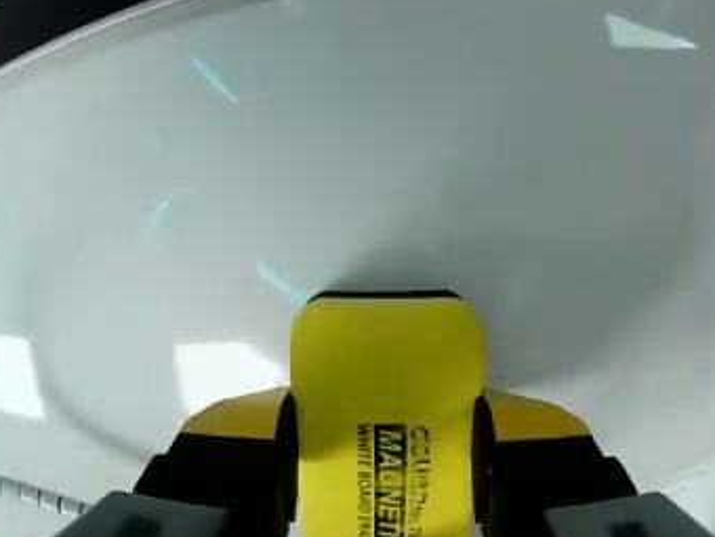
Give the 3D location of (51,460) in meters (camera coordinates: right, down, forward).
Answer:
(-0.146, 0.097, 0.161)

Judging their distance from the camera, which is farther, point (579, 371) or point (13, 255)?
point (13, 255)

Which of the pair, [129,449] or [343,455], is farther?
[129,449]

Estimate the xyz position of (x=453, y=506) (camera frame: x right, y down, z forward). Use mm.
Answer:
(22, 60, 98)

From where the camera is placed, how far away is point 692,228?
120mm

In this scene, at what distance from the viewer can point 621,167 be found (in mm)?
123

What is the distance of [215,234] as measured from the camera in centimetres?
14.1

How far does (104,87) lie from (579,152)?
17.7cm

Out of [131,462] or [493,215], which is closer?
[493,215]

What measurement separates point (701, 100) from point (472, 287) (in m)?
0.111

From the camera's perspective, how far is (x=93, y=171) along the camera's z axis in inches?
5.78

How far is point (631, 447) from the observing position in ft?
0.420

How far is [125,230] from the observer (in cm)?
14.6

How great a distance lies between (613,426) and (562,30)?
0.137 m

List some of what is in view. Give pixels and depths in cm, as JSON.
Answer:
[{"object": "eraser", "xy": [383, 449], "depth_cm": 9.9}, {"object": "white board", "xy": [438, 150], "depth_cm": 13.0}]

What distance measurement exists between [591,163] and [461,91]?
0.048 meters

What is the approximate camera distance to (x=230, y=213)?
0.140m

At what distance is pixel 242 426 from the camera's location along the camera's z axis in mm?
87
